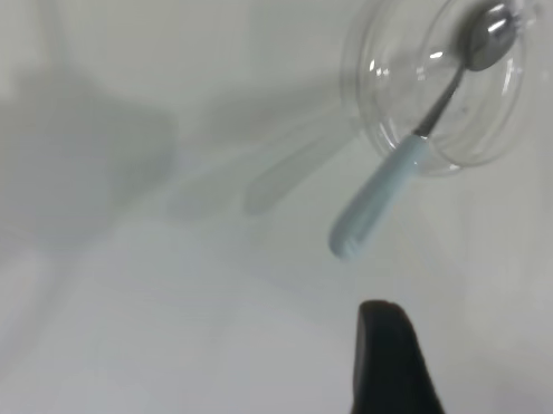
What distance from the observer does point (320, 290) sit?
0.29 meters

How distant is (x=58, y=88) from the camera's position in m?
0.21

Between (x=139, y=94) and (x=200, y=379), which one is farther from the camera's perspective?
(x=200, y=379)

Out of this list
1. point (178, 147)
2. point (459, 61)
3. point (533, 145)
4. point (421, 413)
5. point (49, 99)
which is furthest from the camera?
point (533, 145)

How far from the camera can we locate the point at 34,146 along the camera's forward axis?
208mm

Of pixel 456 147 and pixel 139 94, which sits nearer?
pixel 139 94

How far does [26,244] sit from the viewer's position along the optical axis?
21.6 cm

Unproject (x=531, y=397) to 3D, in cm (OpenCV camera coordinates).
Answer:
(14.8, 11.1, 40.9)

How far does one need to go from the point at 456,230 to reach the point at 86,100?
0.19 m

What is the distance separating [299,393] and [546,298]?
0.551ft

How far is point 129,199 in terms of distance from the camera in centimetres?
23.2

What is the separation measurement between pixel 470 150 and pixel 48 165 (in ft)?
0.64

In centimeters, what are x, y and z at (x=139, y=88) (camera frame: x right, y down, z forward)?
(-4.5, -3.9, 22.2)

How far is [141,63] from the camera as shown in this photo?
219 mm

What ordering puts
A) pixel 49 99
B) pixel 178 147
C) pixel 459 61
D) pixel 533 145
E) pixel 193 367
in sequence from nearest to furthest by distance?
pixel 49 99
pixel 178 147
pixel 193 367
pixel 459 61
pixel 533 145

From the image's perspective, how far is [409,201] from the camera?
12.16 inches

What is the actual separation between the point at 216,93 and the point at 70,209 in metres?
0.06

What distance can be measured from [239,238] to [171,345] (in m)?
0.05

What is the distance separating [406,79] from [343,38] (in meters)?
0.04

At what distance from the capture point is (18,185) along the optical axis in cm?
20.9

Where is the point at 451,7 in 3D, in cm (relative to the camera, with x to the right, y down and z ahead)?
(7.3, -8.4, 28.9)

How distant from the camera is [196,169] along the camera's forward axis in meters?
0.24

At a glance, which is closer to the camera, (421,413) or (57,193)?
(421,413)
